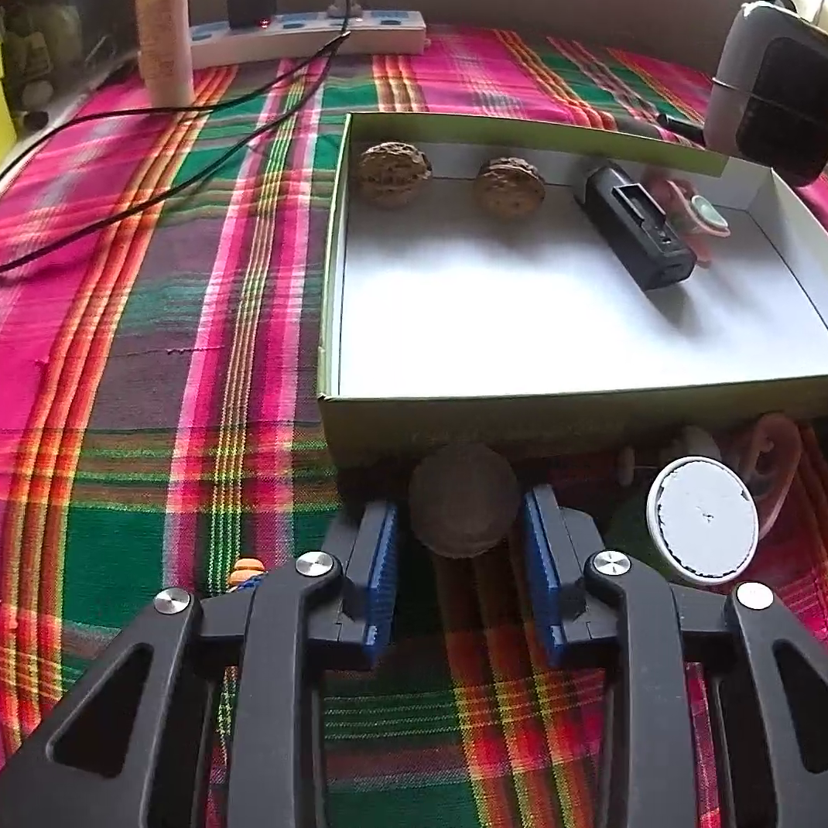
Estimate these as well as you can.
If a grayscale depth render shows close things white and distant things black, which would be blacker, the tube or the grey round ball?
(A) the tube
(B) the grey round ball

A

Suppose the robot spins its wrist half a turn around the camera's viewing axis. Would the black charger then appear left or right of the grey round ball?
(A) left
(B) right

A

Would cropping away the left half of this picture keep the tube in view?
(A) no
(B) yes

A

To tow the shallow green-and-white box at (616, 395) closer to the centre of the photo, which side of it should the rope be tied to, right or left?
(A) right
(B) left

B

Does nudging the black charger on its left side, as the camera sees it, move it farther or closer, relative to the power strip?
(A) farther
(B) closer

A

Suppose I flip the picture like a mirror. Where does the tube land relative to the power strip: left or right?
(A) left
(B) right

B

